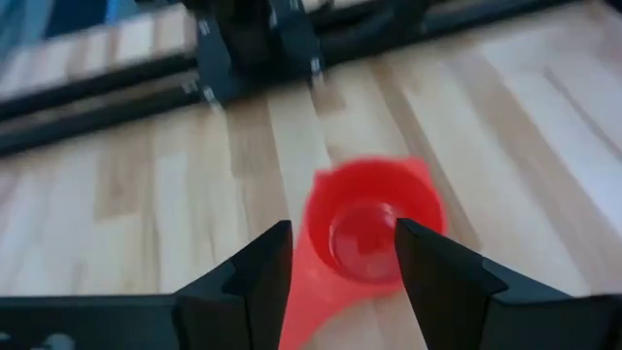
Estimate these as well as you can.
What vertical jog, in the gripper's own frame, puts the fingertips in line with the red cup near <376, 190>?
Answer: down by 31 mm
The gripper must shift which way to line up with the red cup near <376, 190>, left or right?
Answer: right
